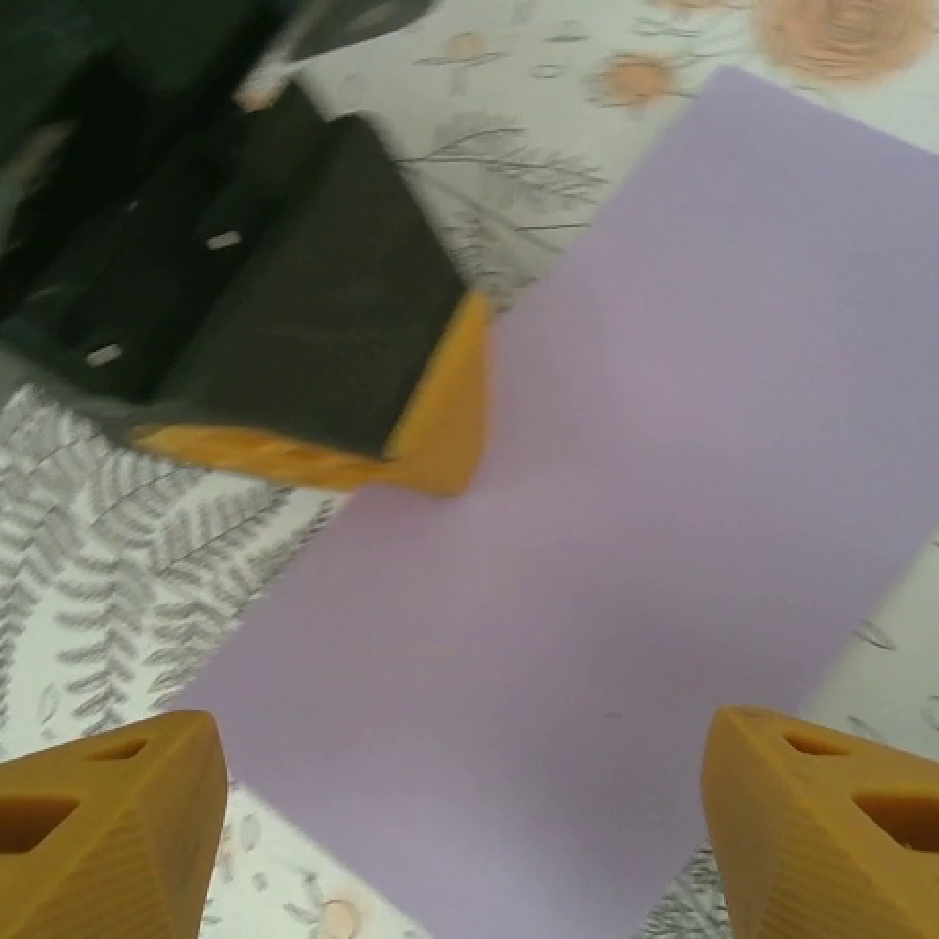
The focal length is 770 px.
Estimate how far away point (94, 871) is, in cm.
6.4
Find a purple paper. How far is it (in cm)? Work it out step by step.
Pixel: (760, 376)
Opposite edges: (360, 873), (934, 157)
Apparent size = sqrt((934 - 360)^2 + (873 - 157)^2) = 918 px
Physical size: about 20.7 cm
Depth = focal length * physical size / apparent size = 770 * 20.7 / 918 = 17.4 cm
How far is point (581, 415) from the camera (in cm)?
17.9
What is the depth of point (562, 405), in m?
0.181
